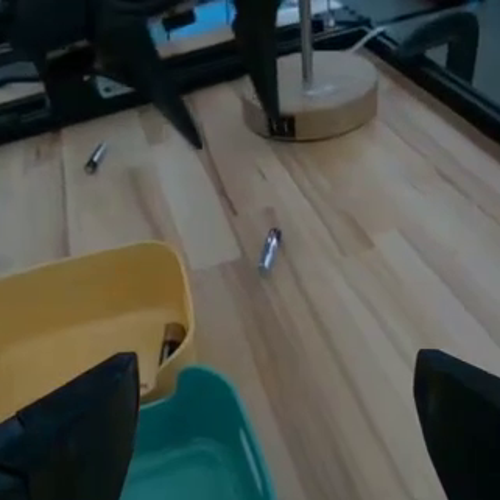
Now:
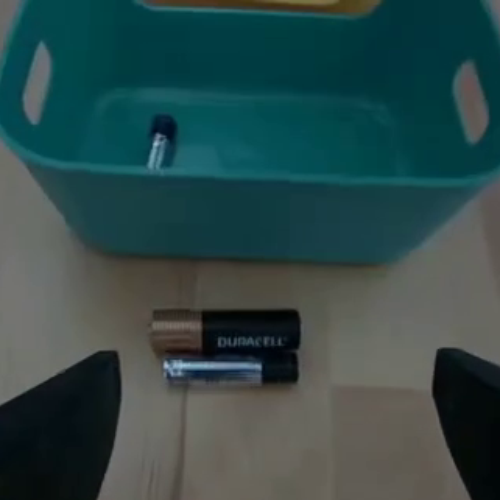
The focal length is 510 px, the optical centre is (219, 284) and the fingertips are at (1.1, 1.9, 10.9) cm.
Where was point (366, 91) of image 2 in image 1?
[197, 434]
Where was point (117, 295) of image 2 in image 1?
out of view
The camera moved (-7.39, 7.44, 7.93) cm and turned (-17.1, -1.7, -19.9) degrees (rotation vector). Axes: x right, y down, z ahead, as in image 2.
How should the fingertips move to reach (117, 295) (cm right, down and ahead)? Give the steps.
Same point in image 1: out of view, so can't triangulate
Depth ≈ 18.1 cm
Right of the camera = (x − centre x) × depth / focal length = (117 − 219) × 18.1 / 510 = -3.6 cm
Down from the camera = (y − centre y) × depth / focal length = (295 − 284) × 18.1 / 510 = 0.4 cm
Offset = (right, down, depth) − fingertips = (-3.6, 0.4, 18.1) − (1.1, 1.9, 10.9) = (-4.7, -1.5, 7.2) cm
If I closed now, would that point be between the fingertips? no
